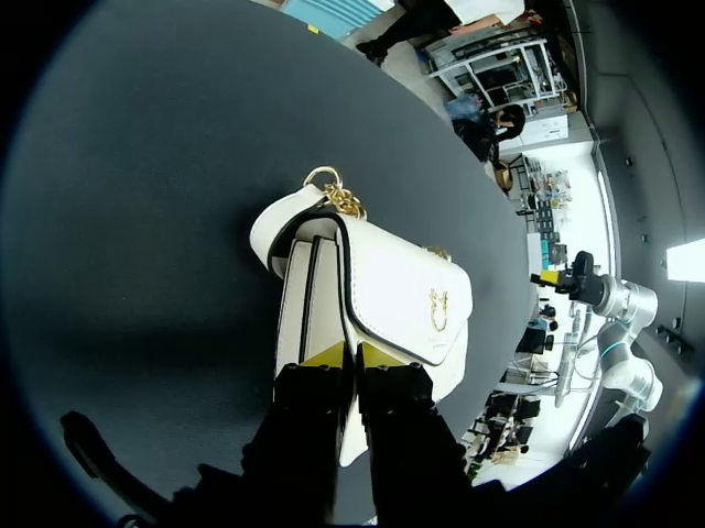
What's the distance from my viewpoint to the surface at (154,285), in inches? 3.8 in
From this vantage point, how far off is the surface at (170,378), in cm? 9.4 cm
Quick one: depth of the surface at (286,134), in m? 0.157 m
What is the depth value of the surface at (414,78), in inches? 81.0 in
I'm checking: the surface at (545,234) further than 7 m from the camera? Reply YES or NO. NO
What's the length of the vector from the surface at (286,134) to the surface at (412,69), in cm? 305.1 cm
